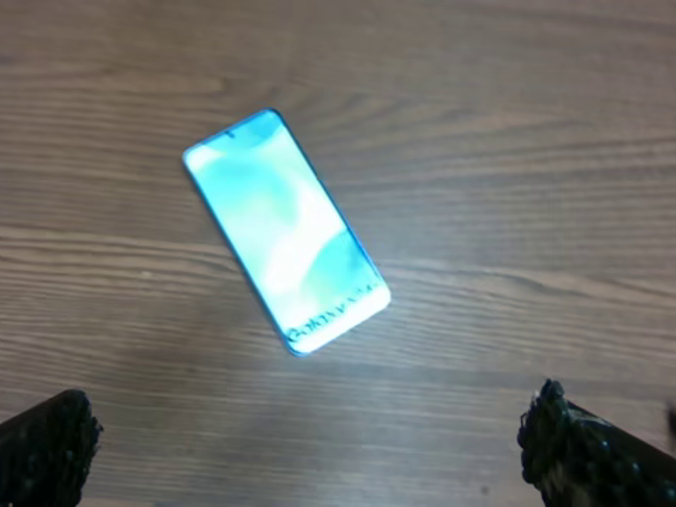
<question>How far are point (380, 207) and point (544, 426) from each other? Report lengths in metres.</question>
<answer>0.237</answer>
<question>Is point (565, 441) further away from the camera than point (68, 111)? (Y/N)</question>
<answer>N</answer>
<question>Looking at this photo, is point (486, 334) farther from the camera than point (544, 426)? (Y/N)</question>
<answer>Y</answer>
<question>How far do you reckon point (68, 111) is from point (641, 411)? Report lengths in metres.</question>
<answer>0.446</answer>
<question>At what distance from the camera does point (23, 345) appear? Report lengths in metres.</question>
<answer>0.278</answer>
